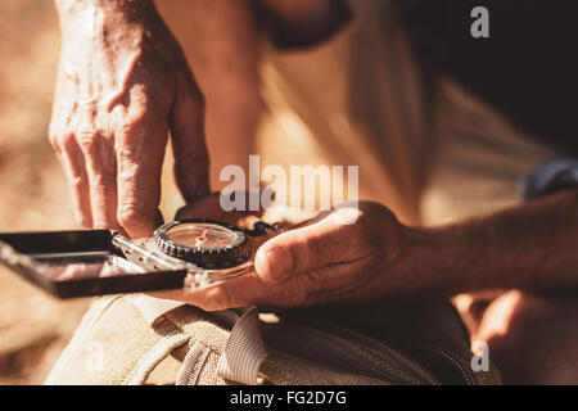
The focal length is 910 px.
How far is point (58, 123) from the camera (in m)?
0.558
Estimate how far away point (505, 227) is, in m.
0.646
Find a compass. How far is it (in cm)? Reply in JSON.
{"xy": [204, 243], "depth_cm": 48.8}
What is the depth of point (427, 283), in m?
0.584
